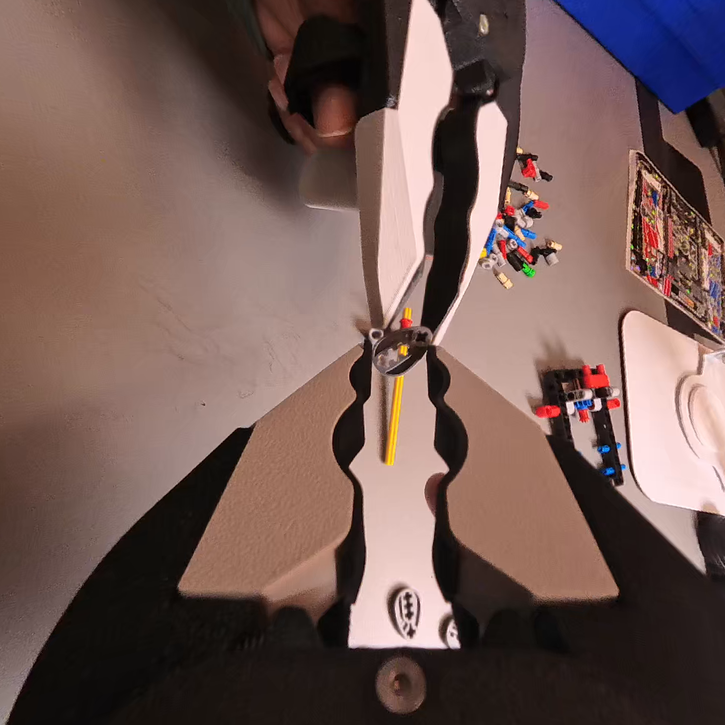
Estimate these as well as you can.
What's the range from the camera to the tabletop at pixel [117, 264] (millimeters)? approximately 197 mm
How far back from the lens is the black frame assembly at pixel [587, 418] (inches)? approximately 11.3 in
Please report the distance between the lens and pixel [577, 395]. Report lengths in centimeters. approximately 27.2 cm
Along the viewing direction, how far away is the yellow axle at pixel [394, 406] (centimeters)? approximately 22.5 cm
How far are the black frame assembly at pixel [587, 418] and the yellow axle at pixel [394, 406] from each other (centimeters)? approximately 15.7 cm
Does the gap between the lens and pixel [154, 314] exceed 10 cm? yes
